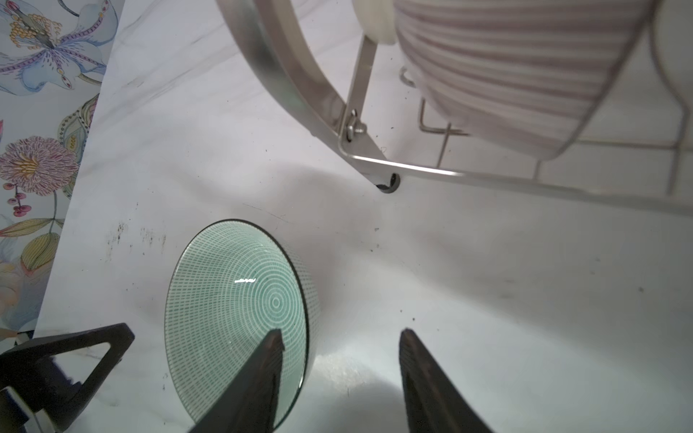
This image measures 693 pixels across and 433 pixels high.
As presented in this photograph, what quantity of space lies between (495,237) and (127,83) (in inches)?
19.12

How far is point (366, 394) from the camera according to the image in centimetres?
15.7

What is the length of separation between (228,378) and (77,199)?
1.372ft

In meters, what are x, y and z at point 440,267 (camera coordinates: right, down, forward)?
(0.063, 0.035, 0.147)

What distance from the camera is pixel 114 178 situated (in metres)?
0.336

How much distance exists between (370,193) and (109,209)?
0.372 metres

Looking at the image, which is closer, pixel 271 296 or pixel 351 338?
pixel 351 338

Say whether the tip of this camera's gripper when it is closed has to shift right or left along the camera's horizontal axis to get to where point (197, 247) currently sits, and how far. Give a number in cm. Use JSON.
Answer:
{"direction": "left", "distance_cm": 9.2}

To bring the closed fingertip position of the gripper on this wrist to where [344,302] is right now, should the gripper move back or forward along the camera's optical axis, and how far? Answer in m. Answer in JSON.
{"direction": "forward", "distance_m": 0.077}

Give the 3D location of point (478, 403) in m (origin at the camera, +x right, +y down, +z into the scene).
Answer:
(0.077, 0.101, 0.131)

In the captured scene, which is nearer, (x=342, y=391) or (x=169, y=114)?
(x=342, y=391)

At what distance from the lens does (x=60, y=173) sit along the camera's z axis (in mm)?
425

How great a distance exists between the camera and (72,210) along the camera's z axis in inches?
15.21

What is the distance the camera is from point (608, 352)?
112 mm

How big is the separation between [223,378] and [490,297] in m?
0.176

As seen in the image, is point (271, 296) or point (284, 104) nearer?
point (284, 104)

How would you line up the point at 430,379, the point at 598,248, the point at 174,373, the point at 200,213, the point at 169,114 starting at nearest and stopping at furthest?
the point at 430,379 < the point at 598,248 < the point at 174,373 < the point at 200,213 < the point at 169,114

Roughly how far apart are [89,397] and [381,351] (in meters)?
0.217

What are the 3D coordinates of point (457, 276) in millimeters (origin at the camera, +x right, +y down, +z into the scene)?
(71, 39, 142)

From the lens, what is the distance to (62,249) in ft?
1.267

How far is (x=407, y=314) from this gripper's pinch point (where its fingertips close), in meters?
0.074

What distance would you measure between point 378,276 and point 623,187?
0.428 ft

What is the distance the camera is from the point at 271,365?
7.9 cm

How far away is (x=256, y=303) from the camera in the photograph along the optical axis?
0.187 m

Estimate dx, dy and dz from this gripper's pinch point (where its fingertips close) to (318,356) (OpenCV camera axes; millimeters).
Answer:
(-13, 52, 81)

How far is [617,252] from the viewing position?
0.115m

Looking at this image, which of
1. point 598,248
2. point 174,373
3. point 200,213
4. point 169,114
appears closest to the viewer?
point 598,248
